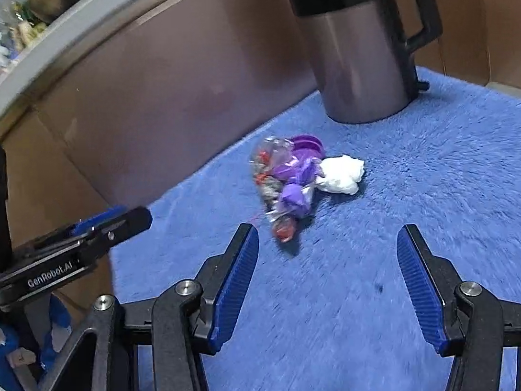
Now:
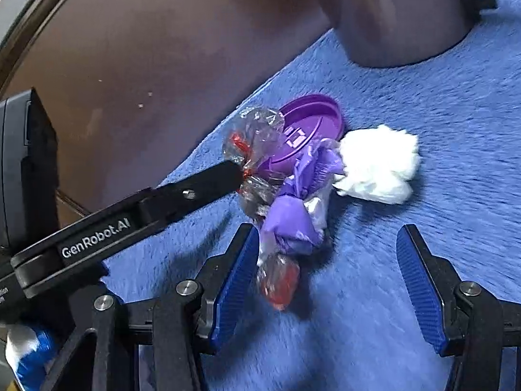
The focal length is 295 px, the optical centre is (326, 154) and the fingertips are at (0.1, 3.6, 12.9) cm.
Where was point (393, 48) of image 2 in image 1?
[357, 110]
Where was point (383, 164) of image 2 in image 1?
[345, 174]
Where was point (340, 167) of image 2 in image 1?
[321, 173]
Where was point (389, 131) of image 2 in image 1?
[349, 158]
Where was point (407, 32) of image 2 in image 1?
[367, 101]
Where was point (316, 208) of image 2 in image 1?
[307, 192]
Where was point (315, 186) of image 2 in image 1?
[308, 181]
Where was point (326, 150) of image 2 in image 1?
[314, 163]
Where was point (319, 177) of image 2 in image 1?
[310, 176]
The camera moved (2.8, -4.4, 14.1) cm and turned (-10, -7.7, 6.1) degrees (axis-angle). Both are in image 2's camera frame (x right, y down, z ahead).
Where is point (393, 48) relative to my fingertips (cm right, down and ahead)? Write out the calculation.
Same point in image 1: (357, 110)
Lens distortion: small
Without the rotation = (357, 110) rotated by (10, 7.7, -6.1) degrees = (392, 48)
Parallax in x = 392 - 393 = -1 px, too small to triangulate
Estimated depth ≈ 23.9 cm
Right of the camera ≈ 5.7 cm
Down from the camera ≈ -9.2 cm
Offset = (right, down, depth) - fingertips = (5.7, -9.2, 23.9) - (0.1, 3.6, 12.9) = (5.6, -12.8, 11.0) cm
Between the fingers? no
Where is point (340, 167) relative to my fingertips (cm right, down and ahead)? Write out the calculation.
Same point in image 1: (321, 173)
Lens distortion: small
Without the rotation = (321, 173) rotated by (10, 7.7, -6.1) degrees = (360, 120)
Parallax in y = 120 - 167 = -47 px
Pixels from centre = 120 - 154 = -34 px
Depth = (focal length * move down - pixels from centre * move ahead) / parallax = (295 * (-4.4) - (-34) * 14.1) / (-47) = (-1298 - (-479.4)) / (-47) = -818.6 / (-47) = 17.4 cm
Right of the camera = (x - centre x) * depth / focal length = (340 - 326) * 17.4 / 295 = 0.8 cm
Down from the camera = (y - centre y) * depth / focal length = (167 - 154) * 17.4 / 295 = 0.8 cm
Offset = (right, down, depth) - fingertips = (0.8, 0.8, 17.4) - (0.1, 3.6, 12.9) = (0.7, -2.8, 4.5) cm
Between the fingers? no
